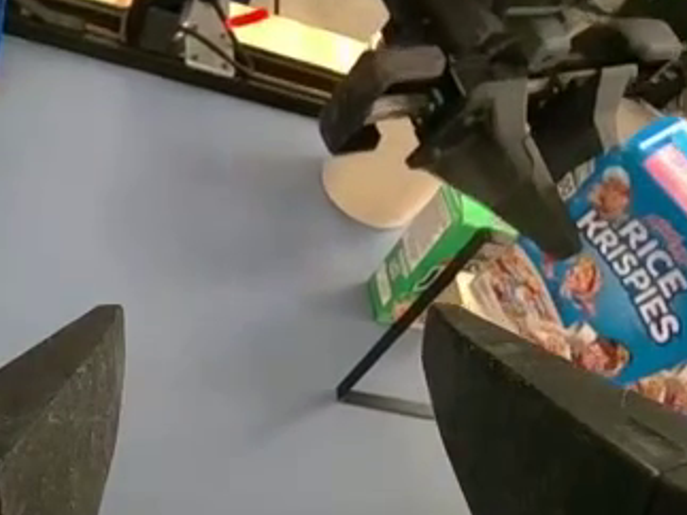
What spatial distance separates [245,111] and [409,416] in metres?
0.332

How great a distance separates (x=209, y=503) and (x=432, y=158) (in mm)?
243

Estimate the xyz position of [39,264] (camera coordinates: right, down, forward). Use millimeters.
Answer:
(-209, 6, 456)

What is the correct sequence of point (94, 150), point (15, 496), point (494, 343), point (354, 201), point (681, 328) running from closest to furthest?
point (15, 496) < point (494, 343) < point (681, 328) < point (94, 150) < point (354, 201)

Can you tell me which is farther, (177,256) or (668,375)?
(177,256)

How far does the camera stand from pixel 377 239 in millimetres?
640

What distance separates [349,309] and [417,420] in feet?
0.325

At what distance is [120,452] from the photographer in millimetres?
403

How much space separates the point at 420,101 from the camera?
29.4cm

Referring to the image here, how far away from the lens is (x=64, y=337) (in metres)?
0.090

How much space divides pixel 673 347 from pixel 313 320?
286mm

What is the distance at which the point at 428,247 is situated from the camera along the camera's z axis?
516 millimetres

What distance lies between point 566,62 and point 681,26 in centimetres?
339.9

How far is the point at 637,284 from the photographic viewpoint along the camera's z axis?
0.319 m

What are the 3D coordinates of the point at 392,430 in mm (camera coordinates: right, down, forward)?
(32, 122, 508)

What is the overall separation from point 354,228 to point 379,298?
8.9 cm

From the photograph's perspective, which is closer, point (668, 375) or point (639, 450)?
point (639, 450)

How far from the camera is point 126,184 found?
0.543 meters

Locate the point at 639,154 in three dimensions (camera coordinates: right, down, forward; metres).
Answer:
(0.123, -0.044, 0.318)

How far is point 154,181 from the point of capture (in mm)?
560

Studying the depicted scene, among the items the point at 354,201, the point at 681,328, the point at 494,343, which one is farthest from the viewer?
the point at 354,201

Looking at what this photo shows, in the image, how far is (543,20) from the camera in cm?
30.8

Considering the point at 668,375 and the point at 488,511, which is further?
the point at 668,375
